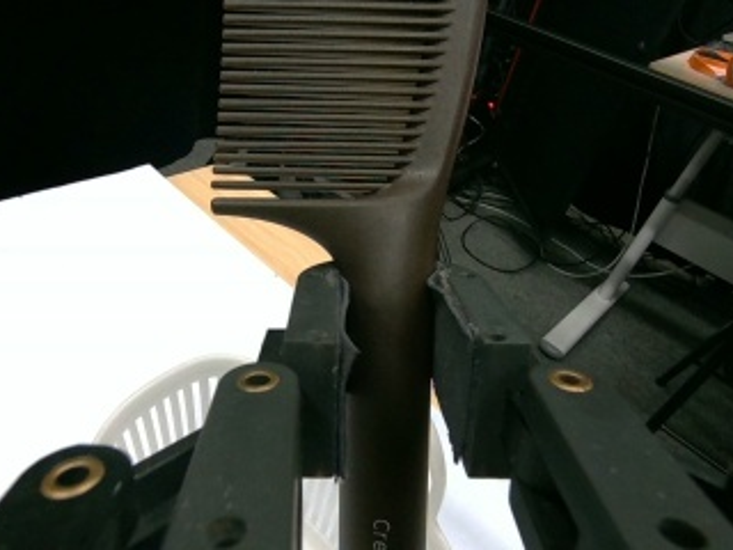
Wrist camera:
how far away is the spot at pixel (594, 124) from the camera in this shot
Roughly 1397 millimetres
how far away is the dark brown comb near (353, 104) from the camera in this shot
Roughly 94 millimetres
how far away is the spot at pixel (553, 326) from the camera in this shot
Roughly 1453 millimetres
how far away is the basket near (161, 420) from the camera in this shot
Roughly 207 millimetres
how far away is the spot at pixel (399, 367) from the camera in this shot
Roughly 96 millimetres
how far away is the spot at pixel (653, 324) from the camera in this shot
Roughly 1552 millimetres
